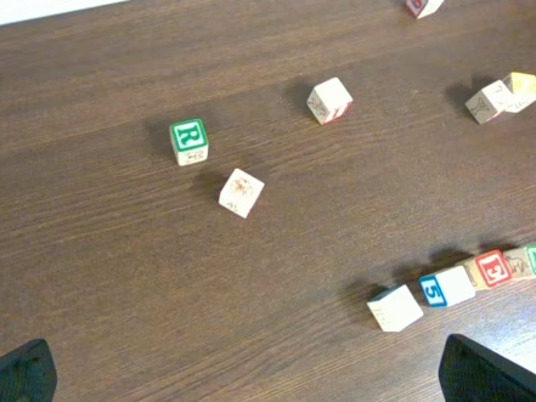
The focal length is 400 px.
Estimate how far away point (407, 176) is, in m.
0.420
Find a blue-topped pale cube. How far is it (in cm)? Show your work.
Location: (447, 287)
Opposite edges: (425, 295), (469, 280)
Size in pixels = sqrt((469 - 425)^2 + (295 - 280)^2) = 46 px
Physical size: about 4.2 cm
Depth = focal length * physical size / size in pixels = 400 * 4.2 / 46 = 36.5 cm
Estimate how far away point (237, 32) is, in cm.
44.5
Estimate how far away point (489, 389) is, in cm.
7.7
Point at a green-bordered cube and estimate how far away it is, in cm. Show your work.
Location: (188, 132)
Opposite edges: (184, 120), (195, 162)
Size in pixels = sqrt((195 - 184)^2 + (162 - 120)^2) = 43 px
Physical size: about 4.0 cm
Depth = focal length * physical size / size in pixels = 400 * 4.0 / 43 = 37.2 cm
